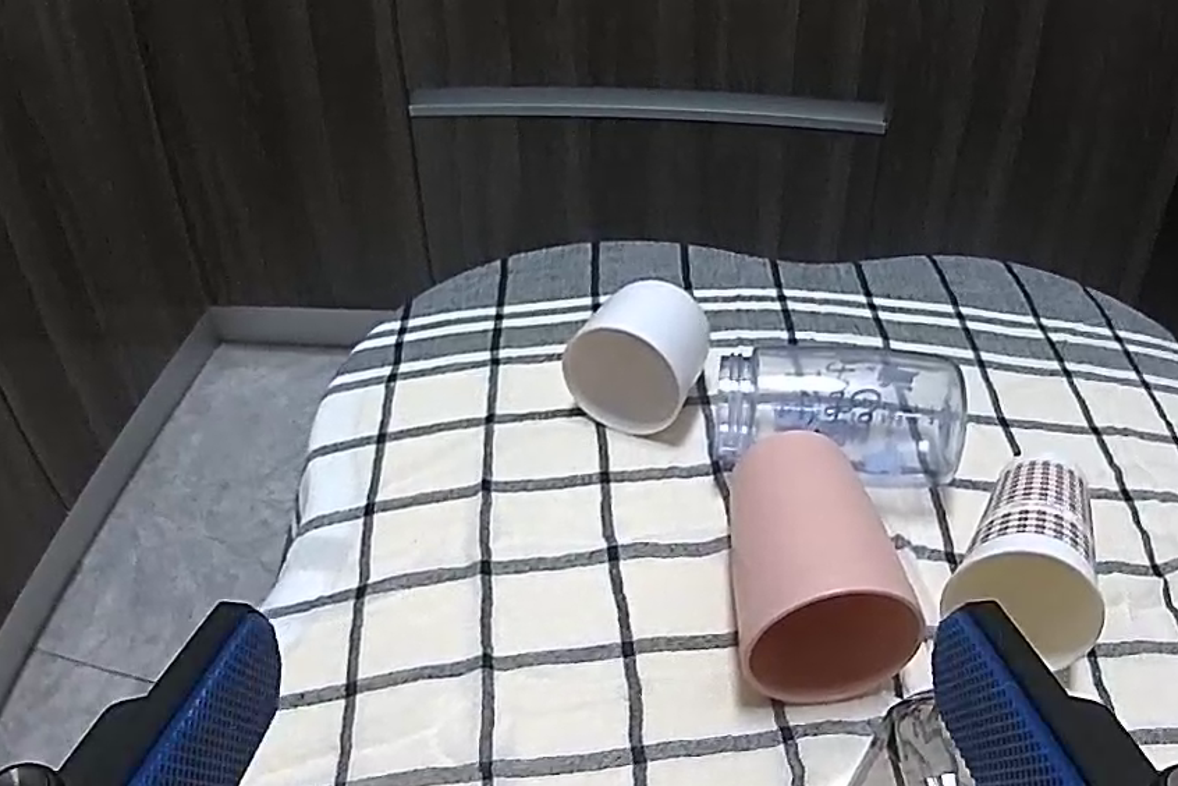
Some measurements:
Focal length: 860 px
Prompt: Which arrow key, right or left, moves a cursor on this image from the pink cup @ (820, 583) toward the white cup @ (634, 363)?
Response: Left

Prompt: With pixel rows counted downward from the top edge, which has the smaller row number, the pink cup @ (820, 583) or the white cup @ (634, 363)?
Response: The white cup

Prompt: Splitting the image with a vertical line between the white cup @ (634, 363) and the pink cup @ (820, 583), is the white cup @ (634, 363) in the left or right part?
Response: Left

